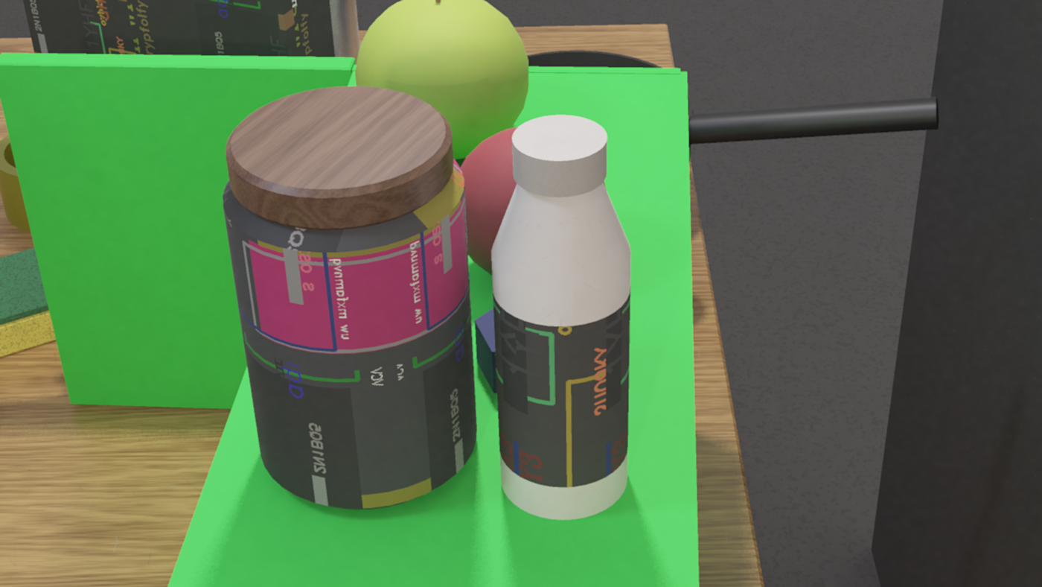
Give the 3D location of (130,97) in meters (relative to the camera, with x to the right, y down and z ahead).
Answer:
(-0.216, -0.108, 0.889)

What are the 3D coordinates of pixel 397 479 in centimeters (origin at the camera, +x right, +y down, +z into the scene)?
(-4.3, 6.5, 56.1)

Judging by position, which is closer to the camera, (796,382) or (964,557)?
(964,557)

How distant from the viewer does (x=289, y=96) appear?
0.551 m

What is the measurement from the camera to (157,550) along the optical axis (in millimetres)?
908

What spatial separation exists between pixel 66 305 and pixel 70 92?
14.7 cm

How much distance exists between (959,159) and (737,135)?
0.395m

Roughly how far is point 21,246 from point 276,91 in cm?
38.8

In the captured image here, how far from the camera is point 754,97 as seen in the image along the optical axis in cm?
278.5

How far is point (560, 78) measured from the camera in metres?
0.852

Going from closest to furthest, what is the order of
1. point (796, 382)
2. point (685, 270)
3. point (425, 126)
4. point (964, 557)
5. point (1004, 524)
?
1. point (425, 126)
2. point (685, 270)
3. point (1004, 524)
4. point (964, 557)
5. point (796, 382)

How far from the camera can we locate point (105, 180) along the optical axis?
36.27 inches

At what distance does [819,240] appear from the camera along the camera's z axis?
2.402 metres

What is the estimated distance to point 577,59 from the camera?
1.213 m

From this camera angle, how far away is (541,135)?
0.509 meters

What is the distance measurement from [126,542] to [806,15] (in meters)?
2.376

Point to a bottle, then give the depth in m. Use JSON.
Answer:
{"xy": [562, 325], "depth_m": 0.520}

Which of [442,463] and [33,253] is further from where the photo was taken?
[33,253]
